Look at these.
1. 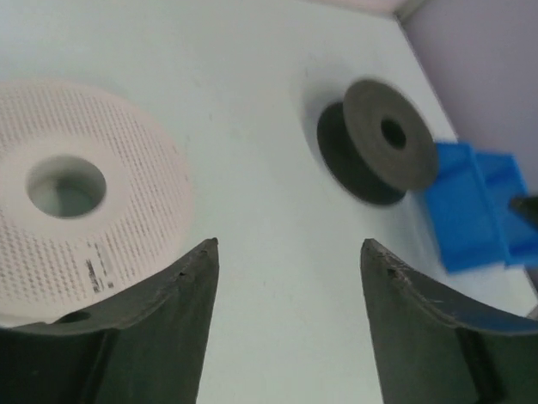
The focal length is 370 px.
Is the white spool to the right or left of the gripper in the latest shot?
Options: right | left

left

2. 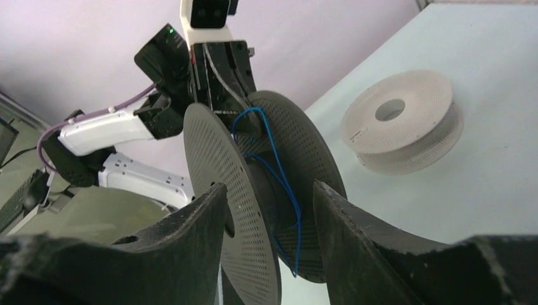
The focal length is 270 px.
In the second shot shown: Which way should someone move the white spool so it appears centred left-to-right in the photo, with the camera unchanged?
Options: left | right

left

